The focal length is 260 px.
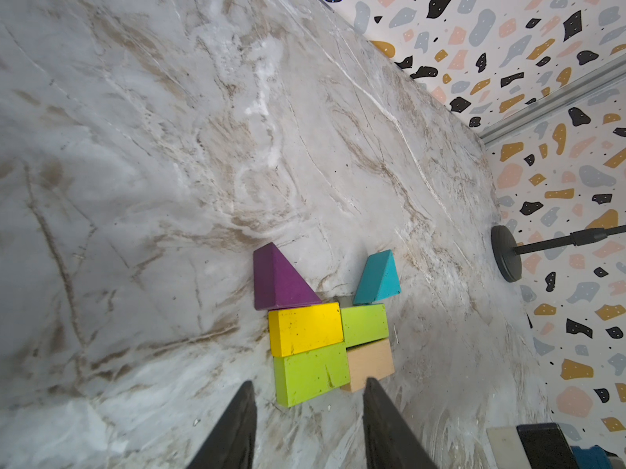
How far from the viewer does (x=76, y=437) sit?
118 millimetres

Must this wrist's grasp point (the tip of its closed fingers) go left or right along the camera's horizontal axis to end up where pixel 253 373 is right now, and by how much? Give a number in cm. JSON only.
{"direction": "left", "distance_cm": 3.9}

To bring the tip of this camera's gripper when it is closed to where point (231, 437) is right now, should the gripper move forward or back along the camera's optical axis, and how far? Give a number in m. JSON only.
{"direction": "back", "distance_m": 0.027}

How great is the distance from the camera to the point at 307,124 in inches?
10.86

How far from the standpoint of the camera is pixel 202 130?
0.199 m

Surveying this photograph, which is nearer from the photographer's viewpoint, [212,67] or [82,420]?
[82,420]

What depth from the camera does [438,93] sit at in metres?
0.587

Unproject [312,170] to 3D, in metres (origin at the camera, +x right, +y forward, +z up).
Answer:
(-0.001, 0.263, 0.058)

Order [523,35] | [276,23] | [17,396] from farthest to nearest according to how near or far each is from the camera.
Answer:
[523,35] → [276,23] → [17,396]

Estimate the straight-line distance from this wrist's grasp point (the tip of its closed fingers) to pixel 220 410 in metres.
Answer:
0.097

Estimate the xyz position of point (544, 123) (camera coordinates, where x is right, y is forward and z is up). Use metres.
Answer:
(0.547, 0.642, 0.246)

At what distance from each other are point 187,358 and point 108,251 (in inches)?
2.86

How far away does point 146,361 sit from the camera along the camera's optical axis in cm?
14.1

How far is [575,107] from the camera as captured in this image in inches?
23.67

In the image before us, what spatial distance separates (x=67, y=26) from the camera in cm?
16.0

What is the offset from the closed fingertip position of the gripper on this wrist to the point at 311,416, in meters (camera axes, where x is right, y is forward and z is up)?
(0.000, 0.102, -0.075)

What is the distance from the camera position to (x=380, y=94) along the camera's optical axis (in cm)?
39.5

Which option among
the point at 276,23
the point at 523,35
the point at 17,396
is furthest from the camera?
the point at 523,35

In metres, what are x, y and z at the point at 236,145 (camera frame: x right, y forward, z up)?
(-0.062, 0.215, 0.067)

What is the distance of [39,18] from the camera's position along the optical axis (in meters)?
0.153

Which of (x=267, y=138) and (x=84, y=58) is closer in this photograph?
(x=84, y=58)

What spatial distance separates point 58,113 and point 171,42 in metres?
0.097

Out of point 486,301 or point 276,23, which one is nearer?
point 276,23

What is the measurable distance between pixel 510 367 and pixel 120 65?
62.8 cm

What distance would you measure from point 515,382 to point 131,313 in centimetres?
58.0

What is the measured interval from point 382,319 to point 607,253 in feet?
1.986

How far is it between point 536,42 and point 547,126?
0.722 feet
